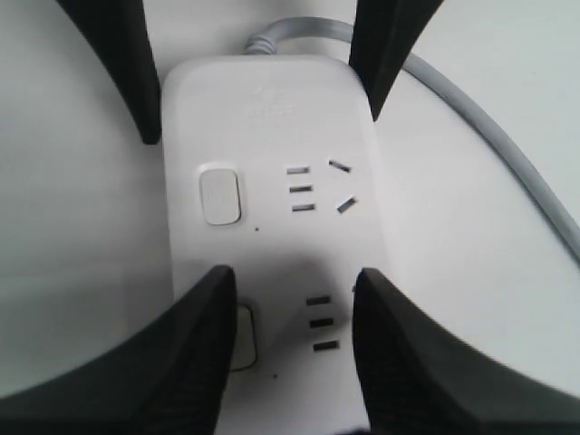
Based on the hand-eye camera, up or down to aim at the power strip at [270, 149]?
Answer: Go up to aim at the power strip.
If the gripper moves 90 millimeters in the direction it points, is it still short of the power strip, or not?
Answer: No
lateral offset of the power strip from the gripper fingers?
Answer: Probably 7 millimeters left.
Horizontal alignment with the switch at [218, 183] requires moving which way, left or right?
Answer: Left, that's it.
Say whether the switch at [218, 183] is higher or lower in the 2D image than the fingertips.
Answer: In the 2D image, the switch at [218, 183] appears higher than the fingertips.
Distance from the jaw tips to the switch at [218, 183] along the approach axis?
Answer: About 29 millimeters.
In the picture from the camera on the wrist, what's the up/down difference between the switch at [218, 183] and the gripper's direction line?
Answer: Estimate: 30 millimeters up.
